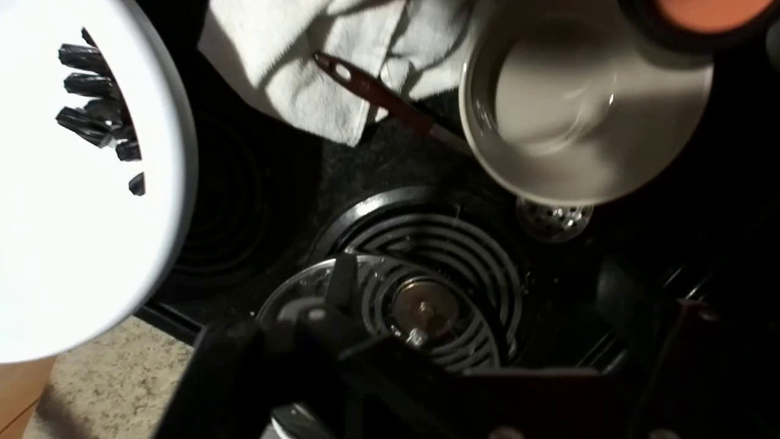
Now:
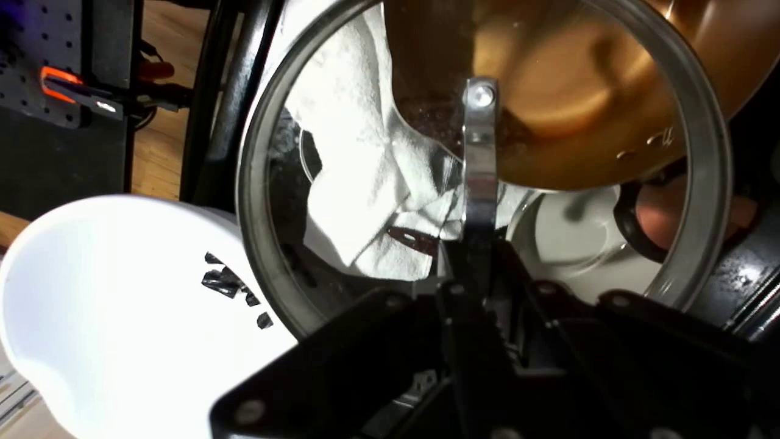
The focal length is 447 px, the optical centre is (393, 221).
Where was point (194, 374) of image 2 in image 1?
[24, 236]
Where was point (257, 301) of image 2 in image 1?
[138, 152]
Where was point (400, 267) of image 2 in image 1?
[325, 113]
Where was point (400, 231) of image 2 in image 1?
[331, 61]
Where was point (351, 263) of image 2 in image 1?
[259, 84]
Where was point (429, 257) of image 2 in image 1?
[365, 106]
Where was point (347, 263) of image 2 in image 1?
[254, 83]
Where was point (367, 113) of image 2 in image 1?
out of view
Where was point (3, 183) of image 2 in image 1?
out of view
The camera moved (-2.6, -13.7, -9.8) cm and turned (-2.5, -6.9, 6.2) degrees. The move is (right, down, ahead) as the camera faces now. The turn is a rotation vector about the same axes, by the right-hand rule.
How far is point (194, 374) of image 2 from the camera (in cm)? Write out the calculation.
In image 1: (24, 236)
Lens distortion: small
With the camera's turn undone = (24, 236) rotated by (2.5, 6.9, -6.2) degrees = (110, 250)
Parallax in y = 250 - 374 = -124 px
Pixels from centre = 250 - 221 = 29 px
Depth = (focal length · move down - pixels from centre · move ahead) / parallax = (447 · (-13.7) - 29 · (-9.8)) / (-124) = (-6123.9 - (-284.2)) / (-124) = -5839.7 / (-124) = 47.1 cm
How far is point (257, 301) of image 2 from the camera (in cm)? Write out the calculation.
In image 1: (138, 152)
Lens distortion: small
With the camera's turn undone = (138, 152) rotated by (2.5, 6.9, -6.2) degrees = (197, 160)
Parallax in y = 160 - 301 = -141 px
Pixels from centre = 160 - 221 = -61 px
Depth = (focal length · move down - pixels from centre · move ahead) / parallax = (447 · (-13.7) - (-61) · (-9.8)) / (-141) = (-6123.9 - 597.8) / (-141) = -6721.7 / (-141) = 47.7 cm
